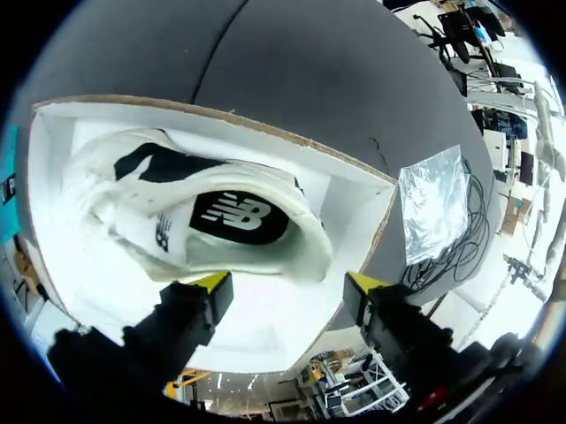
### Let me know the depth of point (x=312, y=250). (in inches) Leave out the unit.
5.0

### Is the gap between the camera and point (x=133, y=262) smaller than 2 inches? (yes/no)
no

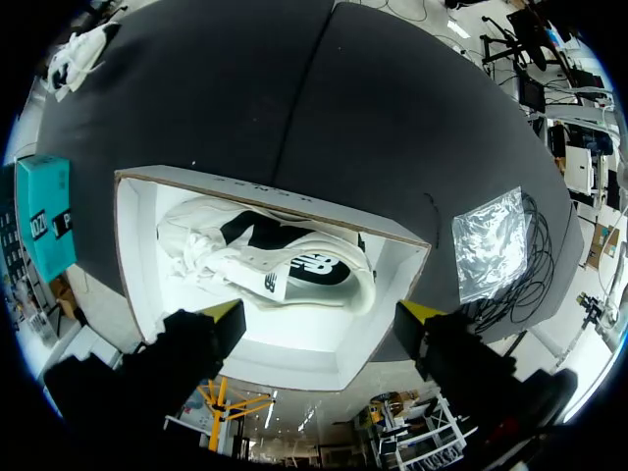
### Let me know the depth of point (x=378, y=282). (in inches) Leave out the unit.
11.7

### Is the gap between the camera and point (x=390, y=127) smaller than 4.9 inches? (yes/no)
no

